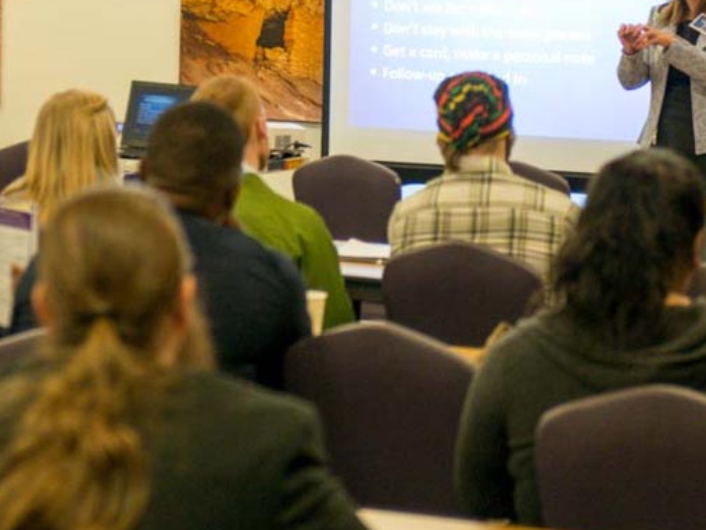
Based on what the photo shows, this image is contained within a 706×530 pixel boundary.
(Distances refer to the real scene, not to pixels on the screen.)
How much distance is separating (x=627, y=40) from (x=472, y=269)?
124 inches

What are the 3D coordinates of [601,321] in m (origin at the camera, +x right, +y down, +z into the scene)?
(0.39, 0.09, 2.87)

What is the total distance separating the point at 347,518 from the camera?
1927mm

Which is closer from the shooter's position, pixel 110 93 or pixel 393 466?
pixel 393 466

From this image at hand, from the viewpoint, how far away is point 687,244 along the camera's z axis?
9.46 feet

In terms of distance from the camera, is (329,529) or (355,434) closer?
(329,529)

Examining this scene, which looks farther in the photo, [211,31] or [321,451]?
[211,31]

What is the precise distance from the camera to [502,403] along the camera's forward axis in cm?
291

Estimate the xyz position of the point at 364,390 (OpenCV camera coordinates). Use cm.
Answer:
(2, 23, 330)

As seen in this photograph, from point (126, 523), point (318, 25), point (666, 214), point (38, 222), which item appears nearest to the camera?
point (126, 523)

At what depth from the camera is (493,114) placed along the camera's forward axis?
15.9 ft

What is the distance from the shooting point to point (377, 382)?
328 centimetres

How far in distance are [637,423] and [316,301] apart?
1365 millimetres

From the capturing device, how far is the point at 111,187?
1.91m

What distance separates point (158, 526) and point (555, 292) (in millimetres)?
1208

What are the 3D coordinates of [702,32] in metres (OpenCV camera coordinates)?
(1.43, -0.95, 7.40)

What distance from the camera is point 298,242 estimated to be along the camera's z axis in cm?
445

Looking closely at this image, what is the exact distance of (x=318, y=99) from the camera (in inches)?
385

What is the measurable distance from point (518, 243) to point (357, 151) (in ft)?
15.5

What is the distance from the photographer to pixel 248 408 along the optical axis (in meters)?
1.88

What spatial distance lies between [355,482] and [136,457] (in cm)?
160

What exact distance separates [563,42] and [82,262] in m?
7.37

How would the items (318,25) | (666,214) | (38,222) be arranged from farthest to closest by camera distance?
1. (318,25)
2. (38,222)
3. (666,214)
